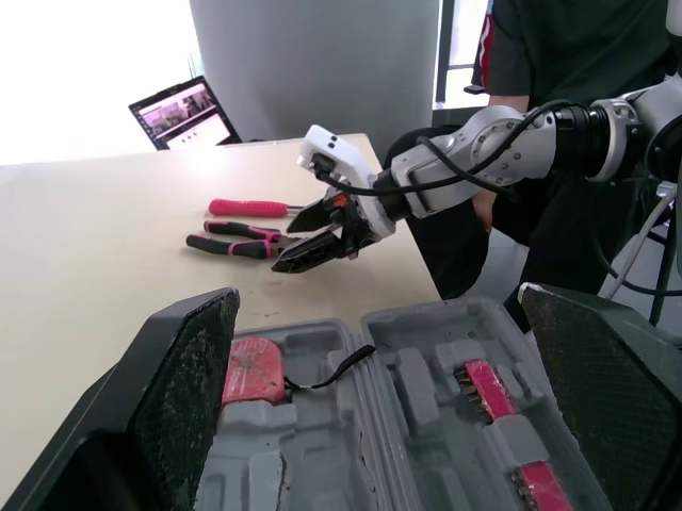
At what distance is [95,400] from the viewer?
0.058 metres

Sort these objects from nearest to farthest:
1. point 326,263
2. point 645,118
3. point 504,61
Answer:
point 645,118, point 326,263, point 504,61

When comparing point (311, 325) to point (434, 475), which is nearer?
point (434, 475)

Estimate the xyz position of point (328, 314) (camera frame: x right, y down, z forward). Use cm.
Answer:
(-1.4, 5.0, 36.3)

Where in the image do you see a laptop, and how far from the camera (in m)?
[187,111], 0.954 m

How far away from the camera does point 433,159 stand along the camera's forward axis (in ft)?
1.095

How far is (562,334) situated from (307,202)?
0.447m

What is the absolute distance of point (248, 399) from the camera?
280 millimetres

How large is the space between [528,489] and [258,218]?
378mm

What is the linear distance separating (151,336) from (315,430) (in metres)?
0.221

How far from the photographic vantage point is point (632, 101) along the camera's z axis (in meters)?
0.327

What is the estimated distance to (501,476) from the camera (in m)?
0.239

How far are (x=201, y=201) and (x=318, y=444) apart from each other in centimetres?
37.1

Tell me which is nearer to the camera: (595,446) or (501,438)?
(595,446)

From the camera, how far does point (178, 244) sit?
0.461 m

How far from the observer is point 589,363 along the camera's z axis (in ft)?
0.252

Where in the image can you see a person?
(565, 44)

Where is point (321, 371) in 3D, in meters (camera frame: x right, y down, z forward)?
(-0.017, 0.082, 0.304)

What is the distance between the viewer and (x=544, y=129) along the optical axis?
12.56 inches
